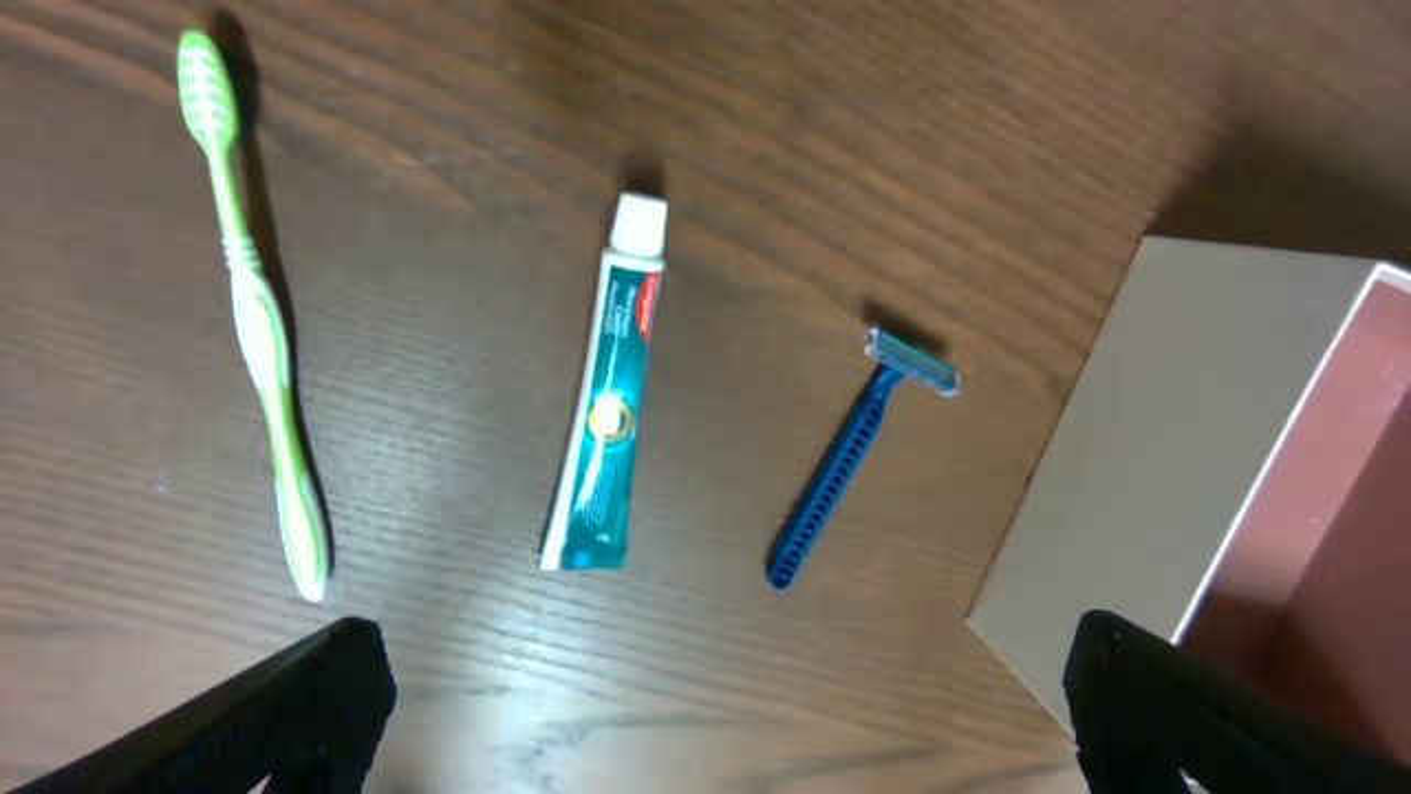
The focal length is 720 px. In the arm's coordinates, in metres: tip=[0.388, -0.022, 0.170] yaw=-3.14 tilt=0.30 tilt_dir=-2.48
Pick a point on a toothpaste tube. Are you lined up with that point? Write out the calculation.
Toothpaste tube: pixel (585, 539)
Spot straight below the gripper: (599, 371)
Gap right in the picture ≈ -0.006 m
Gap up in the picture ≈ -0.068 m
Picture right, in the arm's axes = (cos(yaw), sin(yaw)) = (cos(-3.14), sin(-3.14)) = (-1.000, -0.002)
Picture up, in the arm's axes = (-sin(yaw), cos(yaw)) = (0.002, -1.000)
Move = gap right × picture right + gap up × picture up = -0.006 × (-1.000, -0.002) + (-0.068) × (0.002, -1.000) = (0.006, 0.068) m
New position = tip + move = (0.388, -0.022) + (0.006, 0.068) = (0.394, 0.046) m
Distance to move = √(0.006² + 0.068²) = 0.068 m
Lined up (within 0.02 m)? 0.068 ≥ 0.02, so no
